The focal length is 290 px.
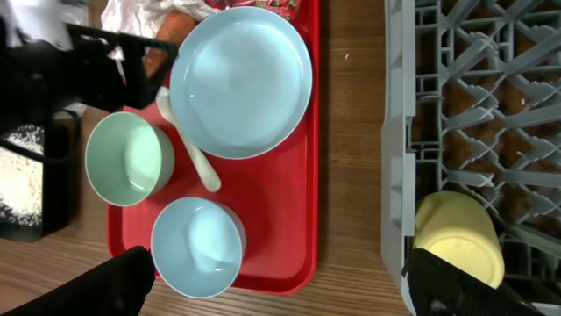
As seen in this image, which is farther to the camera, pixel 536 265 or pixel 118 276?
pixel 536 265

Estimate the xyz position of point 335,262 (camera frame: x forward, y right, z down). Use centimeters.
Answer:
(33.8, 6.9, 12.4)

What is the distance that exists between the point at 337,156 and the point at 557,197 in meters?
0.208

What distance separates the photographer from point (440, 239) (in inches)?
8.30

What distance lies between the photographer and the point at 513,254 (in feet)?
0.922

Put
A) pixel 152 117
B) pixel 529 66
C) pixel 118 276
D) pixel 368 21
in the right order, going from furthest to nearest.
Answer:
pixel 152 117 → pixel 368 21 → pixel 529 66 → pixel 118 276

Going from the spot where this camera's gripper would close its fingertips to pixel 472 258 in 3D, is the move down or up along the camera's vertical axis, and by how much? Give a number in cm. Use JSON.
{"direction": "down", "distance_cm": 3.8}

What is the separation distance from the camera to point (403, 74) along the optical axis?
0.223 meters

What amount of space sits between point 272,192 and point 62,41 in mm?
255

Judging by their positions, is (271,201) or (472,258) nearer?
(472,258)

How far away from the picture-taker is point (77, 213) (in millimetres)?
438

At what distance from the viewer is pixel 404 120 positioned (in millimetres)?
223

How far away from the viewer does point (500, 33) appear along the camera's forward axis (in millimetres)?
282

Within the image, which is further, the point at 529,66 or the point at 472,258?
the point at 529,66

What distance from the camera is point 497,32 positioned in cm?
27.9

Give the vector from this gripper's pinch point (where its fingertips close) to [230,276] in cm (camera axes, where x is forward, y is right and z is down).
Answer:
(24.1, -5.5, 10.5)

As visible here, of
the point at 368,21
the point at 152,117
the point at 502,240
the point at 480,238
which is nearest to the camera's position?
the point at 480,238

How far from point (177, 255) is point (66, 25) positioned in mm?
278

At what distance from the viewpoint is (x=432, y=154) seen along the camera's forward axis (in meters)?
0.298

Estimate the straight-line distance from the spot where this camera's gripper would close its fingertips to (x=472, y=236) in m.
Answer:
0.180

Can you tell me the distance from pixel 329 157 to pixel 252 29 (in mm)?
187

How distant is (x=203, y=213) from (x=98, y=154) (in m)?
0.161

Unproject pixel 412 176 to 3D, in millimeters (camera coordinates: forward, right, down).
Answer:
(222, 106, 15)

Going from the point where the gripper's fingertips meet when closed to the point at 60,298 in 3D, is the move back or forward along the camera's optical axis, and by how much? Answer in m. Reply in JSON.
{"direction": "back", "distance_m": 0.035}

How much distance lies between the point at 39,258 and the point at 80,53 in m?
0.400

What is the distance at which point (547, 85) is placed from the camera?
0.254 m

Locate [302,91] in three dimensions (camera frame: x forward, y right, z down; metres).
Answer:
(0.339, 0.030, -0.078)
